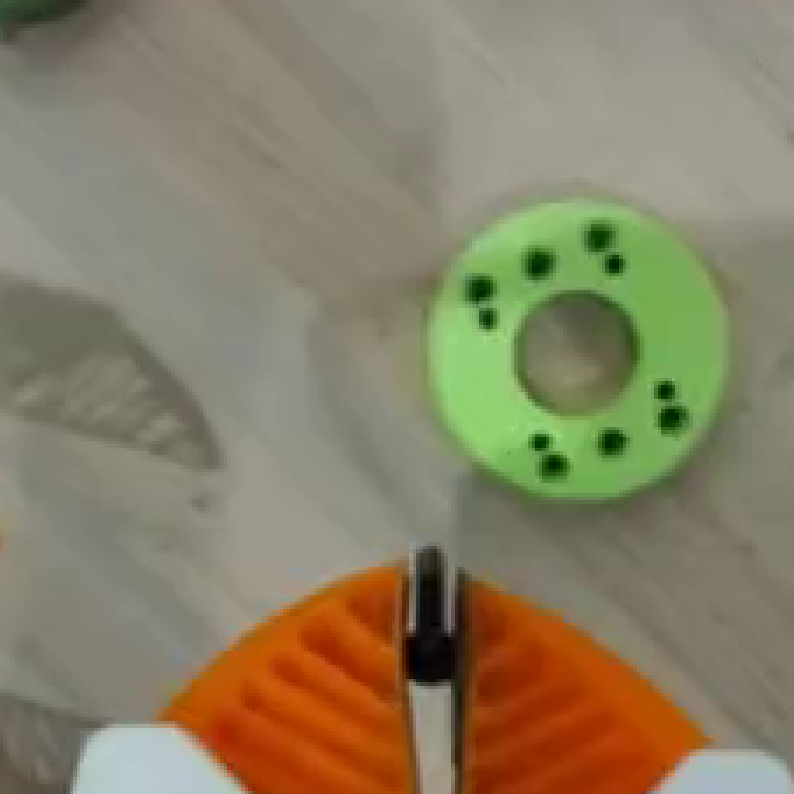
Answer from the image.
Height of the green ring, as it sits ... 2.0 cm
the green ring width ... 8.8 cm
